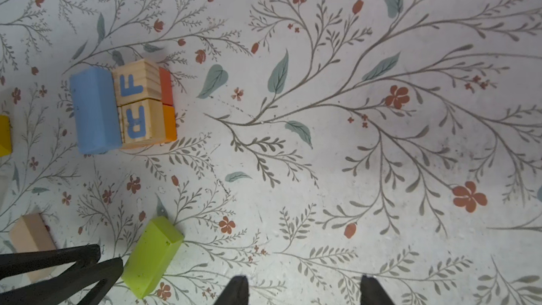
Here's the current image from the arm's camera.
Suppose the smooth light blue block near (92, 84) gets bumped leftward in the photo. Does that move it toward the centre? -> no
Gust hitting the orange block near (166, 77) on its outward-facing side: would it move right or left in the photo? -> right
Cropping away the half of the image without the smooth light blue block near (92, 84), which half would be kept, left or right? -> left
